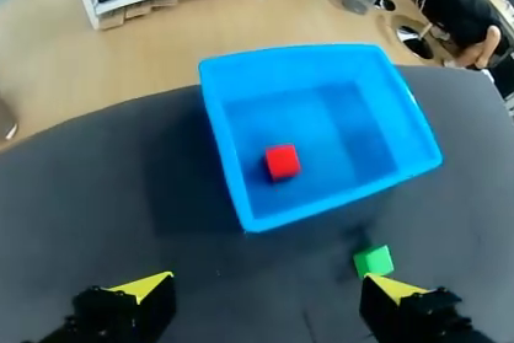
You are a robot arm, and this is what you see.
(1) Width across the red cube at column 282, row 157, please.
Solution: ~1.2 inches.
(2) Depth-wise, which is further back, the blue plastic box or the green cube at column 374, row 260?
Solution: The blue plastic box.
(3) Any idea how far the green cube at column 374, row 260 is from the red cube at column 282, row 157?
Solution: ~5.5 inches.
